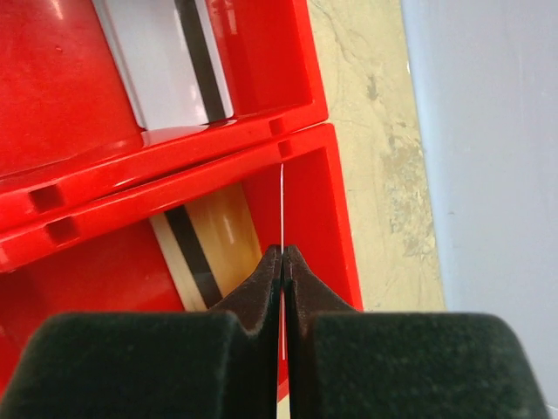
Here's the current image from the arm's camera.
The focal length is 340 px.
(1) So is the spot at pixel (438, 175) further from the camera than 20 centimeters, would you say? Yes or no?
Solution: yes
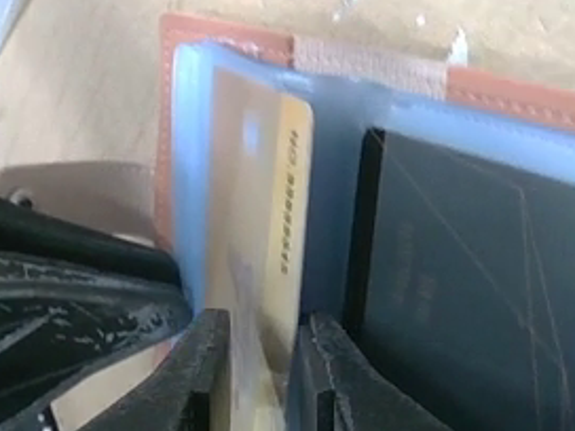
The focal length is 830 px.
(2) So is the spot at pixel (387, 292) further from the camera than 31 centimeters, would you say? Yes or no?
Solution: no
